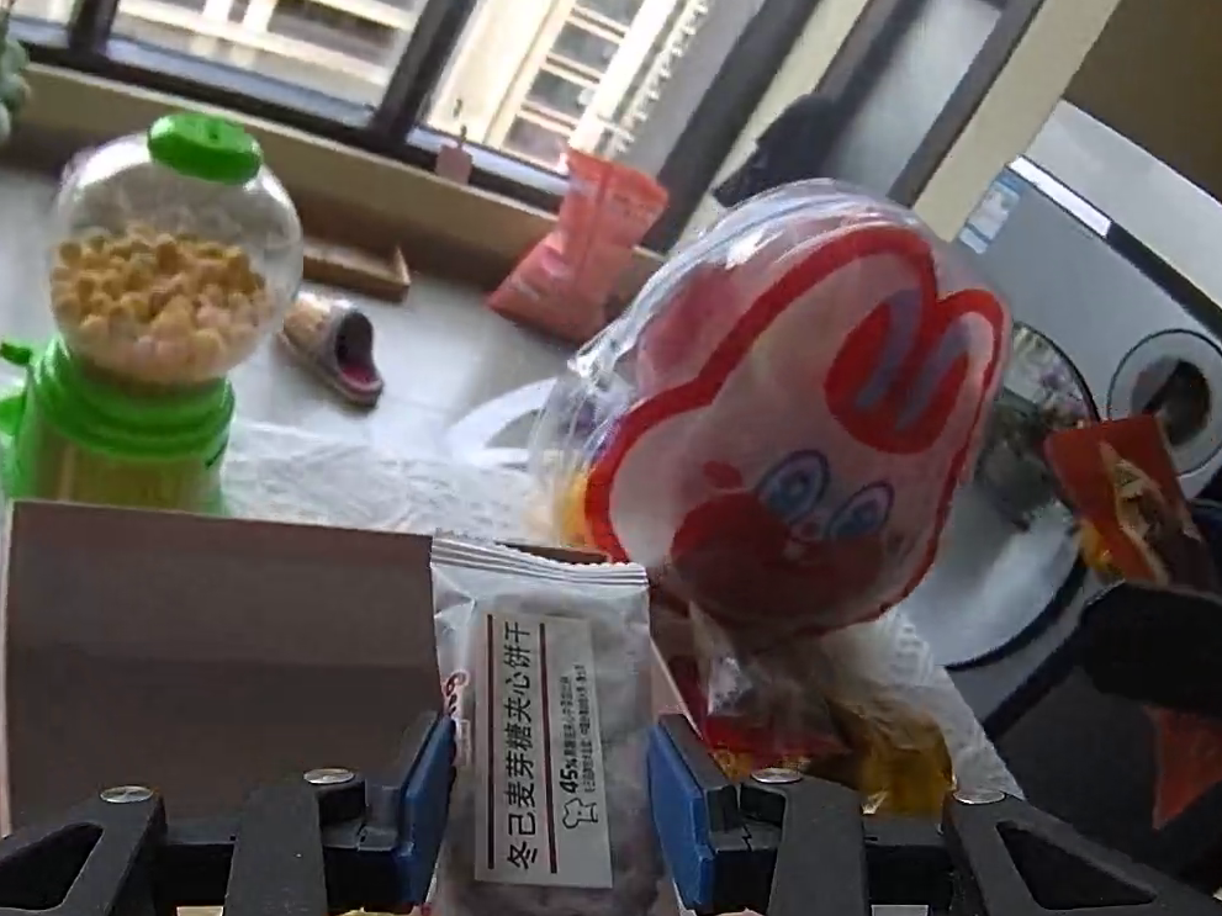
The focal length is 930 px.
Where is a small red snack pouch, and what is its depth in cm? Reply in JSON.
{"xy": [564, 280], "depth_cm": 184.6}
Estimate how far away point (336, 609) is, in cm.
27.4
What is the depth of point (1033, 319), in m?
1.12
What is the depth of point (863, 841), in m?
0.09
